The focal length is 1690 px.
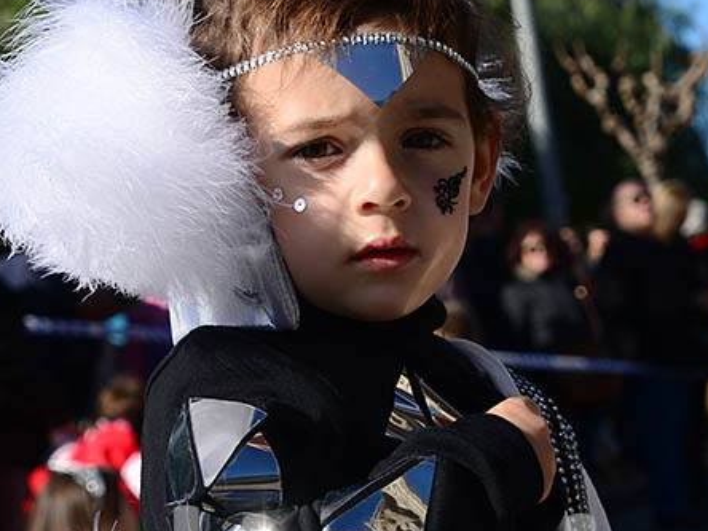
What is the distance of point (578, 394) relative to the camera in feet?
28.4

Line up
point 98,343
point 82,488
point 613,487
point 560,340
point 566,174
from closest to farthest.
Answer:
point 82,488 < point 98,343 < point 560,340 < point 613,487 < point 566,174

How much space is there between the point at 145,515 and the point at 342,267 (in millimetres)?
356

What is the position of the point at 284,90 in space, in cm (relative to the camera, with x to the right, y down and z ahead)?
(-8, -20, 192)

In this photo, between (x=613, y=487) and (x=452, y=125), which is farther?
(x=613, y=487)

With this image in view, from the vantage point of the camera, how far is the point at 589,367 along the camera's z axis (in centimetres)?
878

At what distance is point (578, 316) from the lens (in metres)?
8.90

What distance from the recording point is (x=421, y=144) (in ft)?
6.42

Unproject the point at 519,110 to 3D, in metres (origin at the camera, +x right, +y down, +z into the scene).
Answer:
(0.21, -0.20, 2.21)

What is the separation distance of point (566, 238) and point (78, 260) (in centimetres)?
902

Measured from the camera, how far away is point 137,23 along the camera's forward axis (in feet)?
6.39

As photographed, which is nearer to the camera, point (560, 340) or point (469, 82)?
point (469, 82)

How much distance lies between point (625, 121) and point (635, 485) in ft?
78.9

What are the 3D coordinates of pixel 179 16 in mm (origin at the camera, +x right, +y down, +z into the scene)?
(-203, -289, 1986)

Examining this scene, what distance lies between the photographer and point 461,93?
6.63 ft

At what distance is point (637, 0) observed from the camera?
1314 inches

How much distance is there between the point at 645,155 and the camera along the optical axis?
21919mm

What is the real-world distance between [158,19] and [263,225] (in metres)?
0.27

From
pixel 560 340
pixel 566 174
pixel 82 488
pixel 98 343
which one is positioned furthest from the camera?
pixel 566 174

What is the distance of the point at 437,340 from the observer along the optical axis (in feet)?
6.64

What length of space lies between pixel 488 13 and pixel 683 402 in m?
7.22

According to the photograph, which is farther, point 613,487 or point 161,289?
point 613,487

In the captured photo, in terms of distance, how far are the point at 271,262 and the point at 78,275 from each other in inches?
8.8
